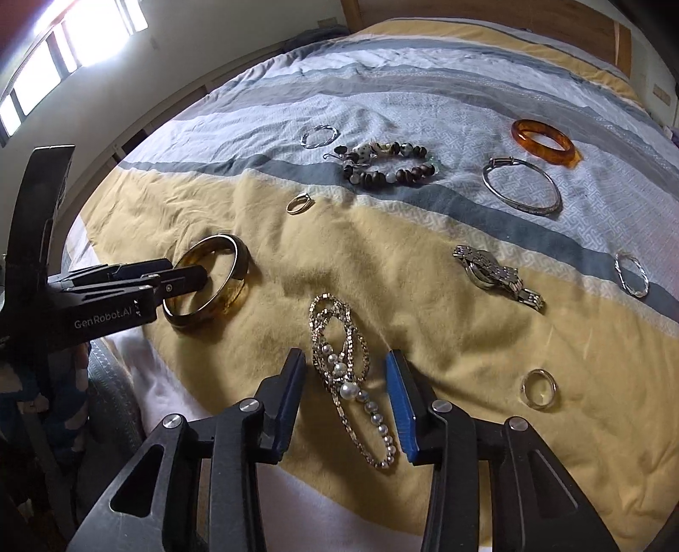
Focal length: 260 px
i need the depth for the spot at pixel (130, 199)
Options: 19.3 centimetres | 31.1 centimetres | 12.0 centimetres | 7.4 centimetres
31.1 centimetres
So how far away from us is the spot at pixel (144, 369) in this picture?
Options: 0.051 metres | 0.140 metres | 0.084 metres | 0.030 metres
0.140 metres
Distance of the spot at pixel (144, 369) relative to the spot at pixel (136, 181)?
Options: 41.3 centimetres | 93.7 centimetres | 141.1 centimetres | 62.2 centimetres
41.3 centimetres
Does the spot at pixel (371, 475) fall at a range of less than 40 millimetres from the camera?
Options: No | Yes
No
